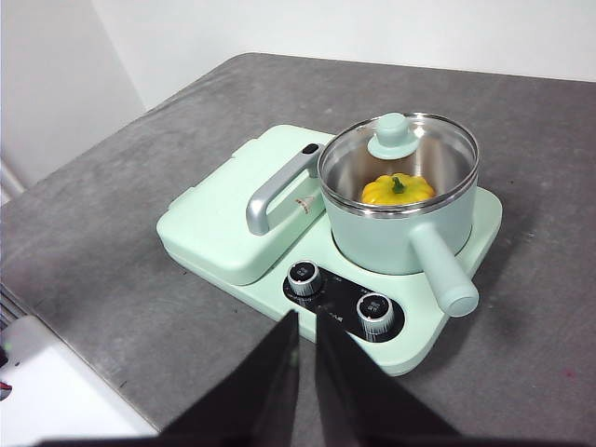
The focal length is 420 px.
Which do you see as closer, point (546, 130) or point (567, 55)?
point (546, 130)

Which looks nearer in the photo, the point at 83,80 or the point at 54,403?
the point at 54,403

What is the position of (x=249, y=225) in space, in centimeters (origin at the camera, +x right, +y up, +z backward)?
(-6.2, -0.4, -46.0)

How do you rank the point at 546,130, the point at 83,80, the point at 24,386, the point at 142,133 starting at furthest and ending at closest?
1. the point at 83,80
2. the point at 142,133
3. the point at 546,130
4. the point at 24,386

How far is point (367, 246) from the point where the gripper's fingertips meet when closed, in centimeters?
29.3

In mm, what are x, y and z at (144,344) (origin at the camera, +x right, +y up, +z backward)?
(-190, -144, -499)

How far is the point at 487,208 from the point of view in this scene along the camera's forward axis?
1.528ft

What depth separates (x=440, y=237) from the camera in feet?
1.239

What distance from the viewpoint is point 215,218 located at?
0.497 metres

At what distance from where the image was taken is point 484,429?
0.358m

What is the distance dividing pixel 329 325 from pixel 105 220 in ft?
2.232

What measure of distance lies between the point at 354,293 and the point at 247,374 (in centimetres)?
34.0

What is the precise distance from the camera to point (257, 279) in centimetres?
45.8

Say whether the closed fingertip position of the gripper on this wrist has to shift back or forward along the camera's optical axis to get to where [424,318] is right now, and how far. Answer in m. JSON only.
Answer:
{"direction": "forward", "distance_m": 0.260}

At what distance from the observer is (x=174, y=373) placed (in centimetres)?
46.1

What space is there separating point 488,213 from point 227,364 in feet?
1.074

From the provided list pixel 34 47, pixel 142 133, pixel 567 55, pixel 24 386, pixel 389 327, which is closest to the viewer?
pixel 389 327

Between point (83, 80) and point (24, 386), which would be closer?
point (24, 386)

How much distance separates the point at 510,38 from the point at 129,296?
742 millimetres

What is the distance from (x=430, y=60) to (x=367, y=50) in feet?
0.477

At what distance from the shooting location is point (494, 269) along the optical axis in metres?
0.472

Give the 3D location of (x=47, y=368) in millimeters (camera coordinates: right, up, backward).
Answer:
(-306, -174, -500)

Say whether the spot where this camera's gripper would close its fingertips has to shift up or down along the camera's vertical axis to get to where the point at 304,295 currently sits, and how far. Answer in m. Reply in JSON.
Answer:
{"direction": "down", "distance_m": 0.045}

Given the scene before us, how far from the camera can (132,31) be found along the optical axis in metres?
1.404

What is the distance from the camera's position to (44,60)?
4.455 feet

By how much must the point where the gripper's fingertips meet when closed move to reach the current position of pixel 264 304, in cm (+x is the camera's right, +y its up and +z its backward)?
(-4.4, -5.7, -31.4)

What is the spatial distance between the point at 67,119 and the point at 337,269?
1.404m
